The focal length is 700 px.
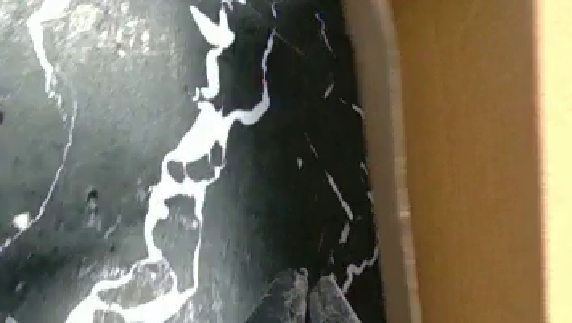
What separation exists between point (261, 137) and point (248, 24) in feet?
0.096

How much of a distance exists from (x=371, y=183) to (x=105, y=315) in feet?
0.284

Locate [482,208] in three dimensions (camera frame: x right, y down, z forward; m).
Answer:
(0.051, 0.012, 0.176)

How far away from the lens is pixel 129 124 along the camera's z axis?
168 millimetres

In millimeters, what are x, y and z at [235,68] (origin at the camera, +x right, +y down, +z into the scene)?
(-13, -24, 181)

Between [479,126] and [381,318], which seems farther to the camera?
[381,318]

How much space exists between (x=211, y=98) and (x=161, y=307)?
55mm

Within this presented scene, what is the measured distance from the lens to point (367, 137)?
20.5 cm

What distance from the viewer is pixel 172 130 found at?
17.4 centimetres

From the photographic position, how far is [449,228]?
189 millimetres

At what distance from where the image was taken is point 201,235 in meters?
0.182

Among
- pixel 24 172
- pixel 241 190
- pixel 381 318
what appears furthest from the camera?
pixel 381 318

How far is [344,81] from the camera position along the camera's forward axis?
201 millimetres

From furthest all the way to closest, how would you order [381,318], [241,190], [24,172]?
[381,318], [241,190], [24,172]

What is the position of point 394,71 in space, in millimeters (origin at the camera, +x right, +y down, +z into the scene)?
(28, -23, 182)

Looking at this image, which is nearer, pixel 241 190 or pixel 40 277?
pixel 40 277

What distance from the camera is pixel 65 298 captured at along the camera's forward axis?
16.4 cm

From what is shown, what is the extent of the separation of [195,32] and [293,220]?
0.059 m

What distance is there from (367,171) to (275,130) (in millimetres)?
35

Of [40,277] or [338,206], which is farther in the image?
[338,206]

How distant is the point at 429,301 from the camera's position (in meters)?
0.203

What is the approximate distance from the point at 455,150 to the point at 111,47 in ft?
0.291

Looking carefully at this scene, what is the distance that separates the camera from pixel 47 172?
6.25 inches
